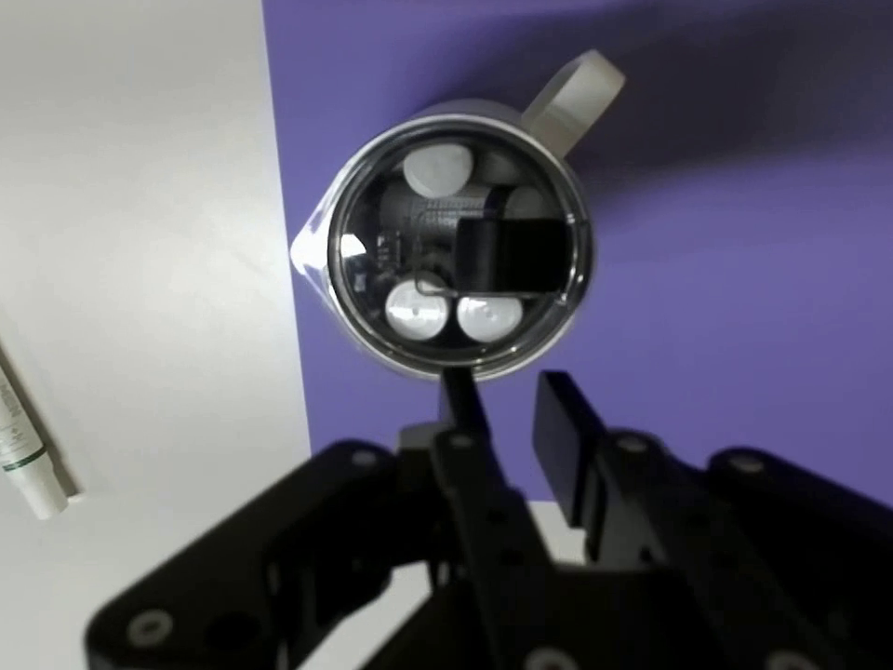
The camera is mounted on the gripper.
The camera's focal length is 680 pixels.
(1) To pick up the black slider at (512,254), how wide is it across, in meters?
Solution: I'd estimate 0.022 meters.
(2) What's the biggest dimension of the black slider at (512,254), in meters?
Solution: Looks like 0.036 meters.
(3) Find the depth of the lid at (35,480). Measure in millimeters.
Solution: It's about 376 millimeters away.
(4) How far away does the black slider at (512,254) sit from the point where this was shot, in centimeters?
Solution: That's 21.3 centimeters.
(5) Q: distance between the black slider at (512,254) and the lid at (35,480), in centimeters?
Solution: 30.2 centimeters
